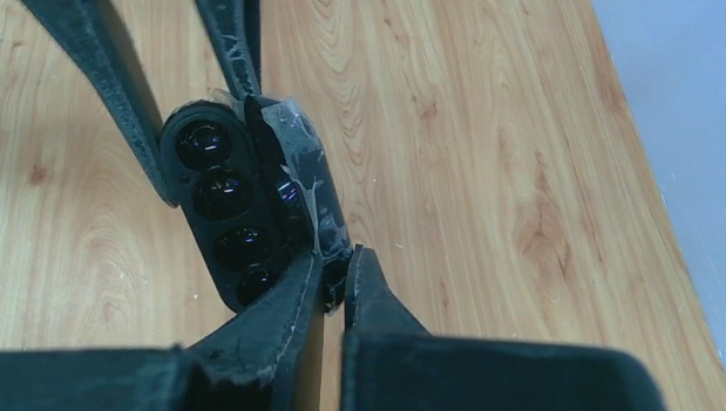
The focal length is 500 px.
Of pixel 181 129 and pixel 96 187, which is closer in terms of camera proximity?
pixel 181 129

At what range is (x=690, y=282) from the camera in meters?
0.500

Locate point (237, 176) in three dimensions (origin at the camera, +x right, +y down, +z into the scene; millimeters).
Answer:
(-33, -8, 133)

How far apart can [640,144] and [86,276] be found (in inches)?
21.88

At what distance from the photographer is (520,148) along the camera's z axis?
0.514 metres

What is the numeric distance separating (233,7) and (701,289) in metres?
0.529

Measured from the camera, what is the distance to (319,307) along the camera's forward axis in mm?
98

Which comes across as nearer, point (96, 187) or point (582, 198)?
point (96, 187)

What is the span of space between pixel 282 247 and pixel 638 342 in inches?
17.24

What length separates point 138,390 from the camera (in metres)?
0.032

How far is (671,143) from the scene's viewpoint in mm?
518

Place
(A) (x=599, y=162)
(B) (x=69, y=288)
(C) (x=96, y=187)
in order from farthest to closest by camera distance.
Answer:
(A) (x=599, y=162) → (C) (x=96, y=187) → (B) (x=69, y=288)

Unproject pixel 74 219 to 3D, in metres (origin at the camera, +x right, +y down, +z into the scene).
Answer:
(-0.229, 0.011, 0.391)

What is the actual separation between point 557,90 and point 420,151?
0.615ft

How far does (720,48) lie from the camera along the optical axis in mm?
462

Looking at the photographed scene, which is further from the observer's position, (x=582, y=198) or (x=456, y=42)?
(x=456, y=42)

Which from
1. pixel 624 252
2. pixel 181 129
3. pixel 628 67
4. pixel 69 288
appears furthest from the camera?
pixel 628 67

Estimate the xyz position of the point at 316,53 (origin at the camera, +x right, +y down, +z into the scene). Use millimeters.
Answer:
(-47, -152, 501)

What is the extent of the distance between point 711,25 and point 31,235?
0.617m

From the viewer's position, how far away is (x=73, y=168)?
15.96 inches

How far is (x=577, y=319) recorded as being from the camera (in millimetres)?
458

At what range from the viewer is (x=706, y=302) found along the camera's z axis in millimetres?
487

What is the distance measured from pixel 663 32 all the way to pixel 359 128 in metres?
0.332
